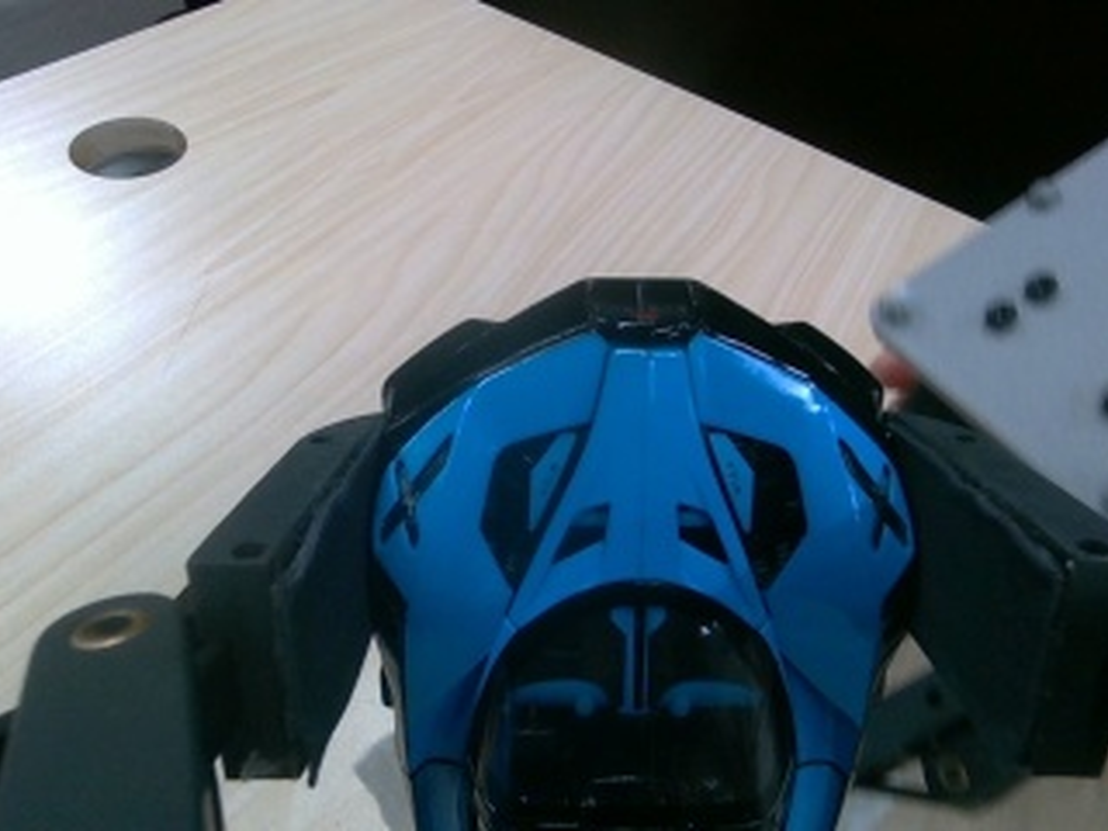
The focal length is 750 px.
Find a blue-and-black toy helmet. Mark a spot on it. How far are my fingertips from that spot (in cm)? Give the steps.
Where the fingertips would meet: at (625, 465), depth ≈ 11.4 cm
Blue-and-black toy helmet: at (645, 528), depth ≈ 7.7 cm
Forward = object depth − fingertip depth = 7.7 − 11.4 = -3.7 cm
Right of the fingertips ≈ -0.1 cm
Down from the fingertips ≈ 0.4 cm
Distance = √(forward² + right² + down²) = √((-3.7)² + (-0.1)² + 0.4²) = 3.7 cm
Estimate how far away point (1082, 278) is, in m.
0.124
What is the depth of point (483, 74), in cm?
42.9
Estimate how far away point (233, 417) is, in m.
0.262
